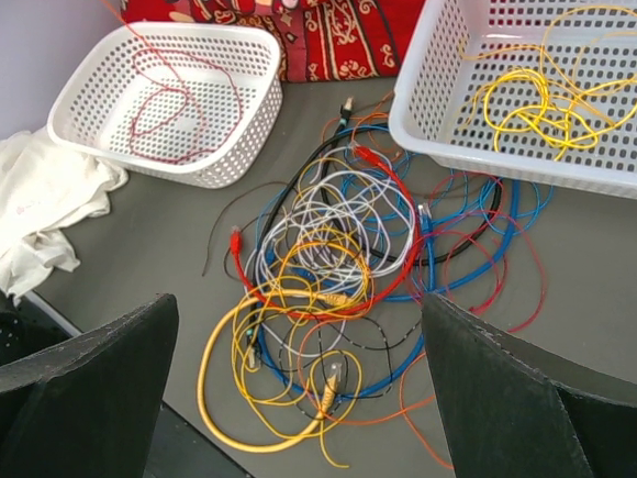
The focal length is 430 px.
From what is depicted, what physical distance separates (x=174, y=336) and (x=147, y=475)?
1.332ft

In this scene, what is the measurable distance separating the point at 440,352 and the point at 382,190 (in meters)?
0.408

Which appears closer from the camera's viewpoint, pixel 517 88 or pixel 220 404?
pixel 220 404

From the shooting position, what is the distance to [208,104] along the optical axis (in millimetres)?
678

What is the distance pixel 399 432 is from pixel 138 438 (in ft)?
1.161

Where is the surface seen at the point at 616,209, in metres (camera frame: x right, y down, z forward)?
(0.307, -0.030, 0.445)

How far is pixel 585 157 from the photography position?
1.512ft

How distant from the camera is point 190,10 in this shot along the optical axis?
643 millimetres

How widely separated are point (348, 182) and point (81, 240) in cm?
41.3

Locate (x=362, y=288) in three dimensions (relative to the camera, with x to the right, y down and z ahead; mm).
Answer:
(48, 54, 467)

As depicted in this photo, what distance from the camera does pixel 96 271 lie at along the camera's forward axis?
0.605 metres

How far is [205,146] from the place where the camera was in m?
0.640

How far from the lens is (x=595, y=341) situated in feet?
1.314

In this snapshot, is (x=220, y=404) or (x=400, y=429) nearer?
(x=400, y=429)

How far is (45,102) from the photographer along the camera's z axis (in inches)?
28.66

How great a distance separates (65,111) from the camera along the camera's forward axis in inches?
26.06

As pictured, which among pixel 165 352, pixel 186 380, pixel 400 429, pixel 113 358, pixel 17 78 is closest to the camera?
pixel 113 358

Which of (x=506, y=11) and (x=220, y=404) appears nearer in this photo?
(x=220, y=404)

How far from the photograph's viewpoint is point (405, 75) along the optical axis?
1.487ft

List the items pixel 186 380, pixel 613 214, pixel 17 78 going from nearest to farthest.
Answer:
pixel 613 214 → pixel 186 380 → pixel 17 78

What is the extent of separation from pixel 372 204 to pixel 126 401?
0.432 meters

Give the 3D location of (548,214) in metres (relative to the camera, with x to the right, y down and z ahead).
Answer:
(0.246, -0.026, 0.462)

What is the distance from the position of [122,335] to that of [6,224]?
2.243ft
